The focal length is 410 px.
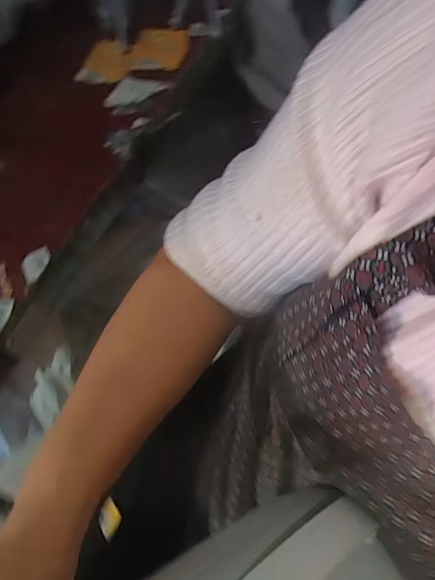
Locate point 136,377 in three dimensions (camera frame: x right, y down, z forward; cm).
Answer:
(-5.4, 5.8, 27.0)

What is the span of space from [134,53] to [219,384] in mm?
502

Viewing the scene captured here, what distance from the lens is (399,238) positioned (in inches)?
7.55

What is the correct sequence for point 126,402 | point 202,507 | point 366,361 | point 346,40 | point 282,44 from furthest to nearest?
point 282,44
point 202,507
point 126,402
point 366,361
point 346,40

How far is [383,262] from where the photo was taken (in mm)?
202

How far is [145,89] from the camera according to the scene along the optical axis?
1.910 feet

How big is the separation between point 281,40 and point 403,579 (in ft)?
2.19

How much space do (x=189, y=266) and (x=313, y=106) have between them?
0.14m

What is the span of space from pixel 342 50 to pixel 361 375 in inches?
6.50

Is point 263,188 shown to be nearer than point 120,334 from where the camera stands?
Yes

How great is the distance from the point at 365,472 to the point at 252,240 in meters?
0.15

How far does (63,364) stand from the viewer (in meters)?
0.49

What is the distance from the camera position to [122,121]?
0.56 m

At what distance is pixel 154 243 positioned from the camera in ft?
2.34

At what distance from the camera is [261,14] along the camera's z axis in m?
0.62

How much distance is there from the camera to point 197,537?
0.37 metres

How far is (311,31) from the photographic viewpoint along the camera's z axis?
2.010 ft

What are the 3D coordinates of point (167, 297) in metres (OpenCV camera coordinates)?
(-0.037, 0.005, 0.300)

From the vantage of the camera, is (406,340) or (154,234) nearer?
(406,340)

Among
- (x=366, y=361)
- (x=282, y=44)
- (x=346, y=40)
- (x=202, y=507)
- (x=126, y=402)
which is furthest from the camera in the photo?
(x=282, y=44)

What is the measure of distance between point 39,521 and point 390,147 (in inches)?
9.50

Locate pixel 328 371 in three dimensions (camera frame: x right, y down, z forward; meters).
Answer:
(0.066, 0.049, 0.244)

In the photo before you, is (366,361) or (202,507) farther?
(202,507)
